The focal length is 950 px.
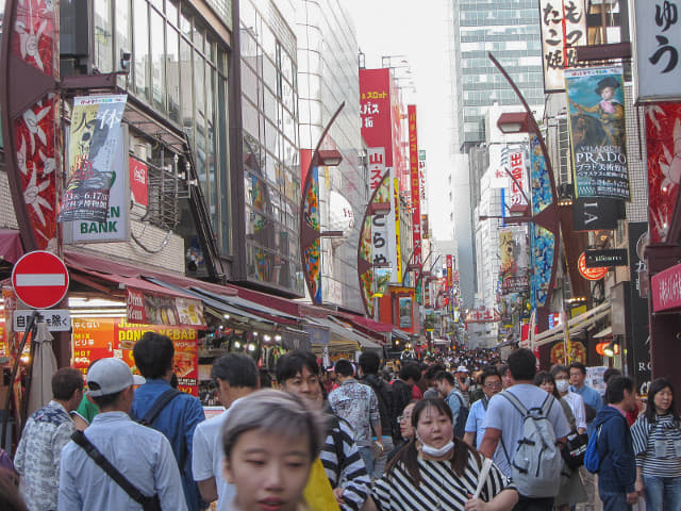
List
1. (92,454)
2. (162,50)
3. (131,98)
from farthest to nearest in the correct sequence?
(162,50)
(131,98)
(92,454)

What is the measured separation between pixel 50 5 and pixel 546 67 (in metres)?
18.6

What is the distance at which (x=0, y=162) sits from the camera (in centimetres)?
1257

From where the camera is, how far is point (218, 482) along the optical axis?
4777mm

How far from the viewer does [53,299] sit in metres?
9.55

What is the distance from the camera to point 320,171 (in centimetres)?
4181

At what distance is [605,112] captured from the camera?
16.4 metres

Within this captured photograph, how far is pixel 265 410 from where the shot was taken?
242 centimetres

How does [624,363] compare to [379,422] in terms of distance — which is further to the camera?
[624,363]

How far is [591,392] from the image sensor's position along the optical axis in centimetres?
1284

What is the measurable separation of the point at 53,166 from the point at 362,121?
53.5 m

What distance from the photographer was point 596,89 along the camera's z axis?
650 inches

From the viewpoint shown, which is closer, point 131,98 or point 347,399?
point 347,399

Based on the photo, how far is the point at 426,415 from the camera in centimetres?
449

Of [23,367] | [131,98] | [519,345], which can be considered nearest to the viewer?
[23,367]

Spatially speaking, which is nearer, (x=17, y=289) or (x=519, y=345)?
(x=17, y=289)

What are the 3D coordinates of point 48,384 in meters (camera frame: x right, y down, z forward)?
(-3.07, 1.36, 9.95)

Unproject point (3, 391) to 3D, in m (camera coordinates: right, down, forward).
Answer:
(-4.17, 1.68, 11.72)

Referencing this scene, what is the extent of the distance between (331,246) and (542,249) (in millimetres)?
10488

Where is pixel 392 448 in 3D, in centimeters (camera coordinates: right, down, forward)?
(57, 212, 1038)

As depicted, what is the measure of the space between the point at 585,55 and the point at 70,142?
23.4ft

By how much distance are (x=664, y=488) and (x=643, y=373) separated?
1365 cm

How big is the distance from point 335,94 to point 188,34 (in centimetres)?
2507
